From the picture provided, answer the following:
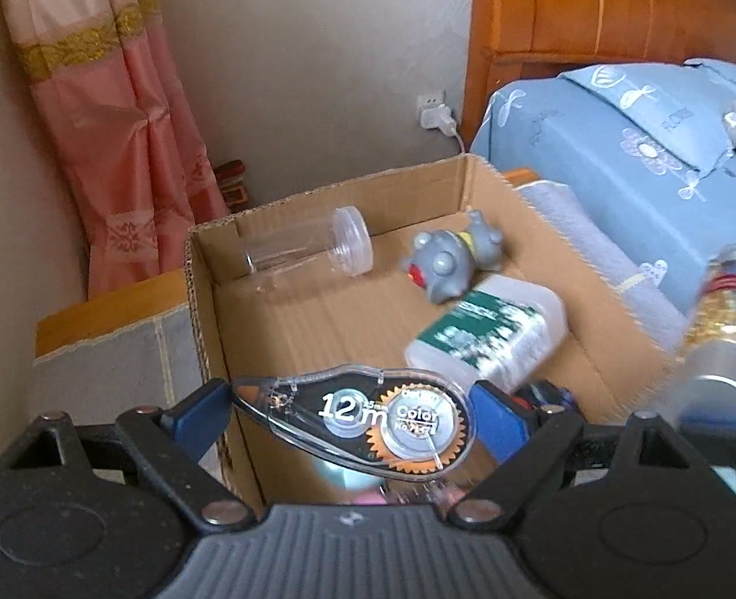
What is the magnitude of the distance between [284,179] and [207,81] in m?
0.333

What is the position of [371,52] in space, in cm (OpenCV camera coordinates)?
(1.2, -57.9, 89.7)

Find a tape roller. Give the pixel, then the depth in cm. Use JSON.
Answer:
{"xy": [357, 425], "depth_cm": 12.9}

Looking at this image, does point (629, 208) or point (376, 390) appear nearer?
point (376, 390)

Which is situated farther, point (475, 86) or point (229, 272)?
point (475, 86)

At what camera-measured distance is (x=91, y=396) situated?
0.890 ft

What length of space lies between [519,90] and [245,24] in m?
0.606

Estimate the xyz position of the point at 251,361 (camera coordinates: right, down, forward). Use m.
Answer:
(-0.079, 0.042, 0.284)

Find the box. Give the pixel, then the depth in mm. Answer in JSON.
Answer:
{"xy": [568, 280], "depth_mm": 280}

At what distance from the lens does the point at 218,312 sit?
0.310m

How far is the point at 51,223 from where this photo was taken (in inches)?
19.52

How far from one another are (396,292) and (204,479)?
0.866ft

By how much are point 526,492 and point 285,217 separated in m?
0.278

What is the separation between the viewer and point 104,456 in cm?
8.1

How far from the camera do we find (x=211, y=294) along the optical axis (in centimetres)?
30.6

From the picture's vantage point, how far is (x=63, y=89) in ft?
1.361

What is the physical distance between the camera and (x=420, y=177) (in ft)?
1.116

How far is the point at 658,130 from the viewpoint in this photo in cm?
70.5
